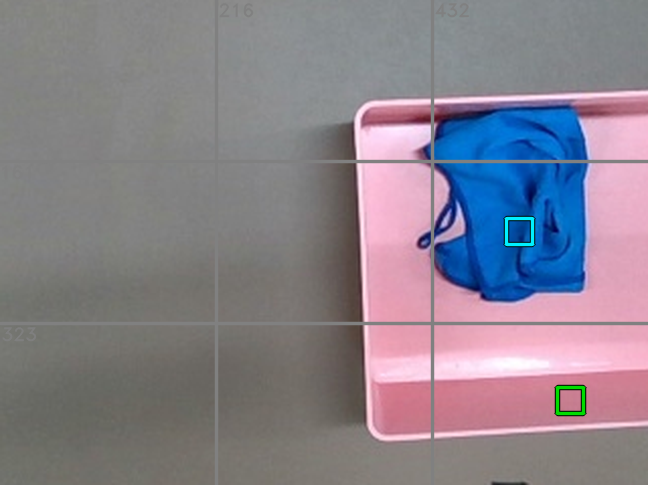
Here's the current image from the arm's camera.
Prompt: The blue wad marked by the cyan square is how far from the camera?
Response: 24.3 in

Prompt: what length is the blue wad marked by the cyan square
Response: 6.1 in

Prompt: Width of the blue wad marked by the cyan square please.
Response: 4.3 in

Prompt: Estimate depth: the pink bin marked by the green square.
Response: 24.2 in

